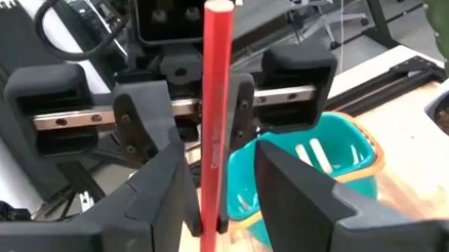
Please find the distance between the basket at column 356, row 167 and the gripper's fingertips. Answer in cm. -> 37.2
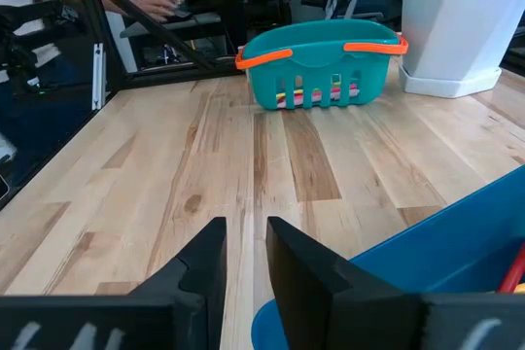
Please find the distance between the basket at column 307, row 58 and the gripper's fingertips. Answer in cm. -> 39.3
